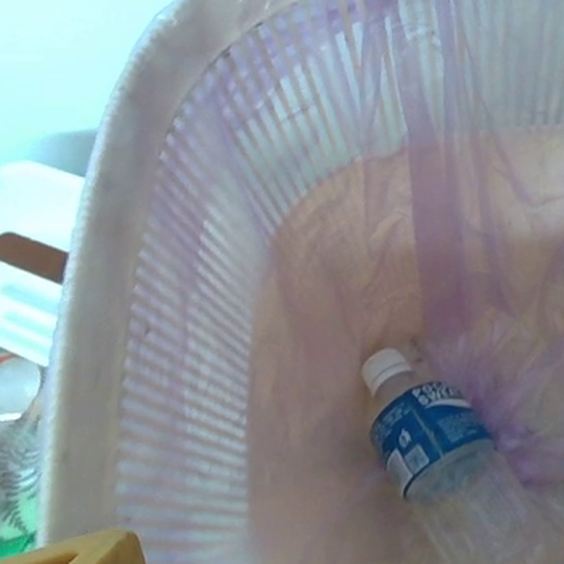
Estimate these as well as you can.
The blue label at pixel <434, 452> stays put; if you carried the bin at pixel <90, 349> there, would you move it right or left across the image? right
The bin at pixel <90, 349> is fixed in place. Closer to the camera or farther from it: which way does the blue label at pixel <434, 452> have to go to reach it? closer
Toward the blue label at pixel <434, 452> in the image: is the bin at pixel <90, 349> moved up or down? down
